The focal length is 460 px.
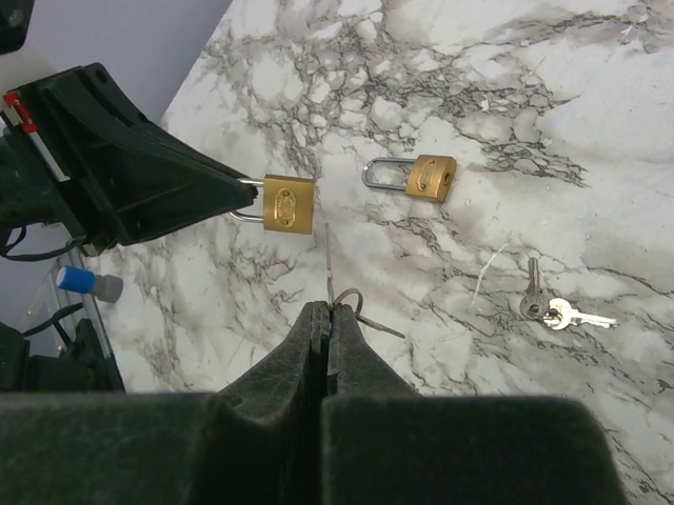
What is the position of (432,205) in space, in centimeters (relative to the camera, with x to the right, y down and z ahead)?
(6.3, -3.1, 30.2)

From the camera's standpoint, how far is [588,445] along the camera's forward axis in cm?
3.1

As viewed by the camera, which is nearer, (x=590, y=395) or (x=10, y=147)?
(x=590, y=395)

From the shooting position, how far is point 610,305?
0.217m

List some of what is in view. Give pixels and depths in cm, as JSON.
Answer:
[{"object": "key", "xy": [534, 306], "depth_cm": 23.8}, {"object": "held padlock", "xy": [288, 203], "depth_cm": 28.3}]

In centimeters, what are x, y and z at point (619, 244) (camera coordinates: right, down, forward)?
(14.1, -0.4, 22.3)

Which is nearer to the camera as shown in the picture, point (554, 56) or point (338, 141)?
point (554, 56)

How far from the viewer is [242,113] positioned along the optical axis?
499 millimetres

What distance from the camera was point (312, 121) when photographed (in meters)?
0.415

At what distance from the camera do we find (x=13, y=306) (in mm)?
718

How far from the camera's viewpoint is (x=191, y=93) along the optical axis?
60.2cm

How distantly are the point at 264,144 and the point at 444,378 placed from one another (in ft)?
0.965

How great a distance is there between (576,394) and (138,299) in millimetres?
456

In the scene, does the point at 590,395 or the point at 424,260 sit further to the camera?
the point at 424,260

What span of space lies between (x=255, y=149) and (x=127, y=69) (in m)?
0.317

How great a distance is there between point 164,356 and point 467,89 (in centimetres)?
36.1

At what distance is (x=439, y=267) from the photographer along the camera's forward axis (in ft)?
0.932

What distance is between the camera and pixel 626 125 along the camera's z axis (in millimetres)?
238
